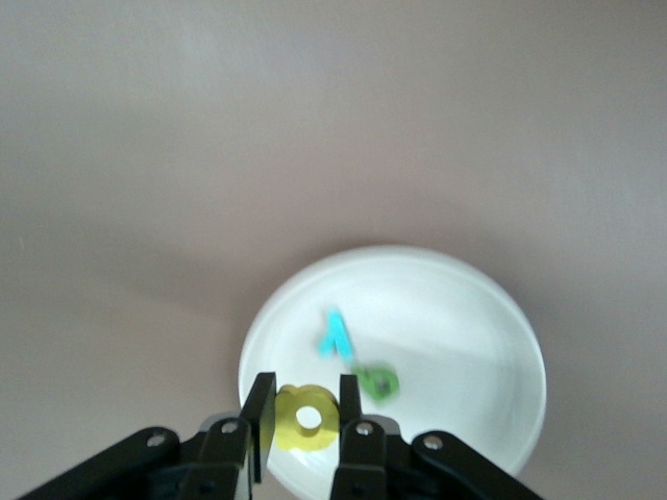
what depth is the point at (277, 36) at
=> 24.3 cm
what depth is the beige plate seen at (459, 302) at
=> 25.9 cm
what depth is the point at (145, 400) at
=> 30.6 cm
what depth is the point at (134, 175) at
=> 26.7 cm
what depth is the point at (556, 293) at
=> 26.5 cm
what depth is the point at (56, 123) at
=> 26.3 cm
